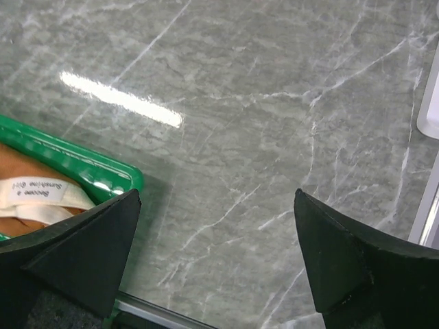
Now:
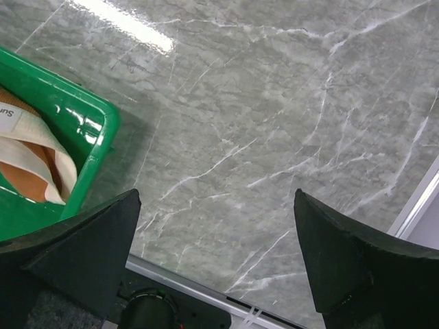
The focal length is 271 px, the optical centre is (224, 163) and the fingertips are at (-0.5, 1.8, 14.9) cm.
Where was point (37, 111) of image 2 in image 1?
[78, 183]
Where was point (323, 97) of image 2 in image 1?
[312, 143]
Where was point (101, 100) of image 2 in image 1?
[128, 166]
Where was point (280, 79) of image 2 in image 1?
[273, 133]
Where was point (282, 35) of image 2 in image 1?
[269, 99]
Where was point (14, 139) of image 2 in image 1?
[62, 206]
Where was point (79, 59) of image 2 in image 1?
[109, 138]
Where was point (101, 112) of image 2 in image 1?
[128, 176]
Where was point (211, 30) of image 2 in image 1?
[211, 103]
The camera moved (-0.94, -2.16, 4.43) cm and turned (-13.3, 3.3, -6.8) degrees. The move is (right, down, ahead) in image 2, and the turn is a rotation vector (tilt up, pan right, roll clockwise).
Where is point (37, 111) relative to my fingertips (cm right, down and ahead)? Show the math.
Match in image 1: (78, 183)
Lens distortion: too large to triangulate
Estimated depth ~ 28.4 cm
Right of the camera ~ -19.9 cm
Down from the camera ~ -5.5 cm
From the fingertips = (right, down, depth) - fingertips = (-19.9, -5.5, 28.4) - (-0.5, 1.8, 14.9) = (-19.4, -7.3, 13.5) cm
Between the fingers? no
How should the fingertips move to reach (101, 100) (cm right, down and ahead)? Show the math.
Match in image 1: (128, 166)
Lens distortion: small, but the parallax is too slight for a reliable depth
Estimated depth ~ 23.5 cm
Right of the camera = (x - centre x) * depth / focal length = (101 - 224) * 23.5 / 271 = -10.7 cm
Down from the camera = (y - centre y) * depth / focal length = (100 - 163) * 23.5 / 271 = -5.5 cm
From the fingertips = (right, down, depth) - fingertips = (-10.7, -5.5, 23.5) - (-0.5, 1.8, 14.9) = (-10.2, -7.3, 8.6) cm
Between the fingers? no
